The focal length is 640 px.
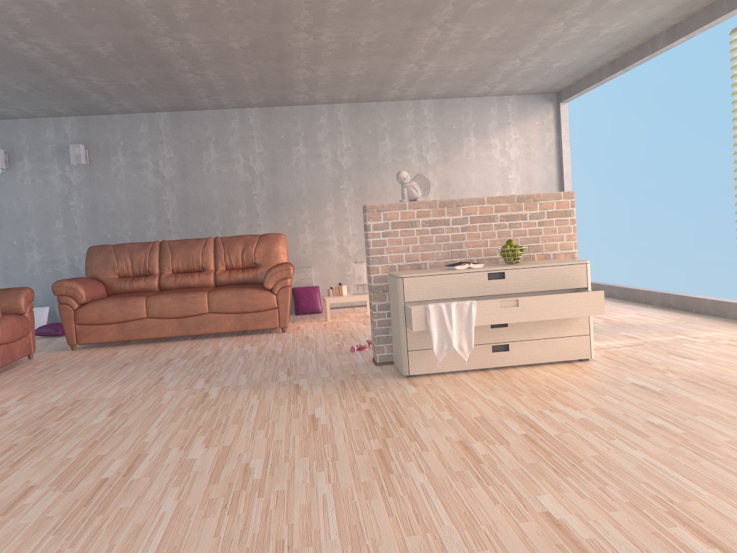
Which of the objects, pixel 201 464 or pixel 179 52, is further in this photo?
pixel 179 52

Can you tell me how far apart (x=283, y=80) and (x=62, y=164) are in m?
2.94

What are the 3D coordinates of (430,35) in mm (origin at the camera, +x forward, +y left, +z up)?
(5285, -516, 1993)

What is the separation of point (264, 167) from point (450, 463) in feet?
19.2

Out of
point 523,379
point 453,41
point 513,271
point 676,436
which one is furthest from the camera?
point 453,41

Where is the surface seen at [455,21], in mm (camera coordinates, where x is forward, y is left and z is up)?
(4982, -683, 1986)

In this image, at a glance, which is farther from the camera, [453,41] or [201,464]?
[453,41]

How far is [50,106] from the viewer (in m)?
6.83

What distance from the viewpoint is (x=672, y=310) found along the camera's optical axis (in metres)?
5.72

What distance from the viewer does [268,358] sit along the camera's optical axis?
4.75m

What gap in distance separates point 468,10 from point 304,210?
354cm

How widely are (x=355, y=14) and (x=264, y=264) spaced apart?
2.84 m

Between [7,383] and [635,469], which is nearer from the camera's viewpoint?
[635,469]

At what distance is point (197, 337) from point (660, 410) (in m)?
4.45

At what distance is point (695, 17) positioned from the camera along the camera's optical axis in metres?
5.18

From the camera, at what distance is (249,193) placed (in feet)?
25.0

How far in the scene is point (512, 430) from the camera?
2.67 meters

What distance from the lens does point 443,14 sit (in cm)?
478

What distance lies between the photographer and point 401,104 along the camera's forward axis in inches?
306

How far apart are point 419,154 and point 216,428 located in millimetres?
5470

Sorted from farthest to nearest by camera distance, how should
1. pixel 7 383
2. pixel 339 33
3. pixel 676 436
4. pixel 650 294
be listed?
pixel 650 294
pixel 339 33
pixel 7 383
pixel 676 436

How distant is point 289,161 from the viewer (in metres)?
7.66

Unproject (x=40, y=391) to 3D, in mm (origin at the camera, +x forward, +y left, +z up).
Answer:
(4131, 2122, -743)
